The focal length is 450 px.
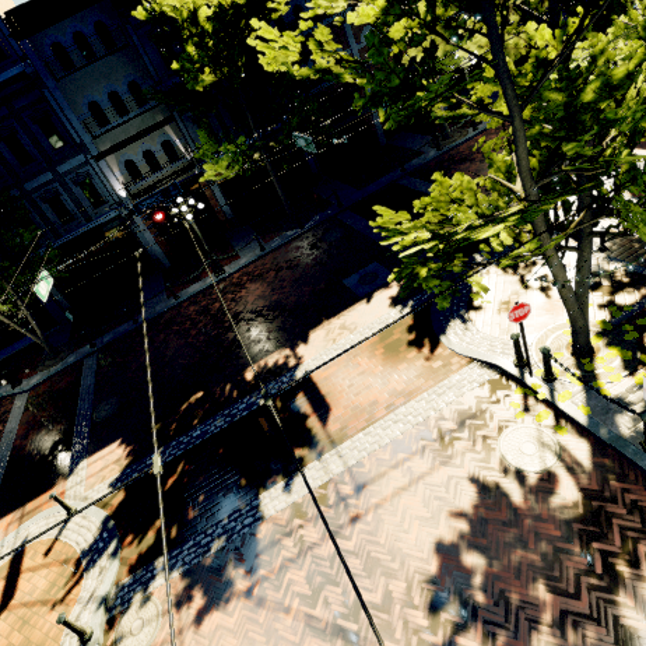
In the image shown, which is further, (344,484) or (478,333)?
(478,333)

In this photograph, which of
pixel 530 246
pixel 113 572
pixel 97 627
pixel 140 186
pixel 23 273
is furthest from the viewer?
pixel 140 186

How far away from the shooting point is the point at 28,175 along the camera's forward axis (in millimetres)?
17885

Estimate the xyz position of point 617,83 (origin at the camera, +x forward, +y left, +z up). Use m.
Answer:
(6.08, -3.88, 3.22)

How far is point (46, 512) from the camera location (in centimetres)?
1201

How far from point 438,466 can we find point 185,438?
6.75 meters

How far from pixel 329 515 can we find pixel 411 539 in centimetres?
166

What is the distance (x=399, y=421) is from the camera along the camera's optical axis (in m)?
10.4

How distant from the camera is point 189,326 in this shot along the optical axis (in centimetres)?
1691

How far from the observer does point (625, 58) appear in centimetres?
573

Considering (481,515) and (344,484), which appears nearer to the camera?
(481,515)

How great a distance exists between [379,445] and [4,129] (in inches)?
769

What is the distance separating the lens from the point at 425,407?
10.4 m

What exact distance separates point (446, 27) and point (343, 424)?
817 centimetres

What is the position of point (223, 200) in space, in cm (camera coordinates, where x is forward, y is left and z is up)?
(2173, 510, 625)

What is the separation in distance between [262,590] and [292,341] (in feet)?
22.3

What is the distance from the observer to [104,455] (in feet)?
42.8

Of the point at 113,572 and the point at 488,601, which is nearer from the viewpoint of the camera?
the point at 488,601

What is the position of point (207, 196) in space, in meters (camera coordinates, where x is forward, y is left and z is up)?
(21.31, 5.79, 6.37)

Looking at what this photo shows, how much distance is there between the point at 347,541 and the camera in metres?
8.81

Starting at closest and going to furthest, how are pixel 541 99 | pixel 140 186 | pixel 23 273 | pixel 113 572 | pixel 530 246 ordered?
pixel 541 99 < pixel 530 246 < pixel 113 572 < pixel 23 273 < pixel 140 186

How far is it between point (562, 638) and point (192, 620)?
607 cm

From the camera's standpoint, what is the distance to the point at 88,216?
19.6 metres
